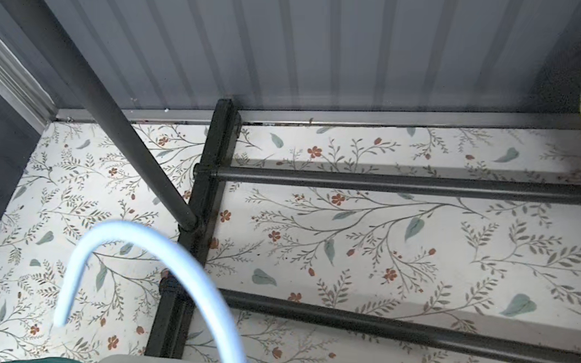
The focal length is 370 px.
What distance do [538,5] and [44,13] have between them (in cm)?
45.0

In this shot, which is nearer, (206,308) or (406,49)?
(206,308)

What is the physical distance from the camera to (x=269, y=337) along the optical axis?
0.408 meters

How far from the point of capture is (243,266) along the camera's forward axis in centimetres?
45.5

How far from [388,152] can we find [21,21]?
0.420 m

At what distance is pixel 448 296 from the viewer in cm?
41.8

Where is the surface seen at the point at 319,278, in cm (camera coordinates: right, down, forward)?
(3.1, 10.8, 43.9)

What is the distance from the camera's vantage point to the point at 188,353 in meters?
0.403

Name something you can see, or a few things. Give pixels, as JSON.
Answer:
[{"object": "pale-blue hanger", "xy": [124, 229]}]

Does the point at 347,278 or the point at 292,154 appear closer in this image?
the point at 347,278

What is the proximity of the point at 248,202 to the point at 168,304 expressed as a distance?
0.552 feet

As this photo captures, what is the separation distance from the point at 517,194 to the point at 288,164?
25.3cm

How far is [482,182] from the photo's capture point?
44.4 centimetres

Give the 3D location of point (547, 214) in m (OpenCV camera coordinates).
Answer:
(0.265, 0.038, 0.454)

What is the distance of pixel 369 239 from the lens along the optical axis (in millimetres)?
458

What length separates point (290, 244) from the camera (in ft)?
1.524

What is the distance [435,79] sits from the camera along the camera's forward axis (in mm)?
526

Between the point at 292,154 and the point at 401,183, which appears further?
the point at 292,154
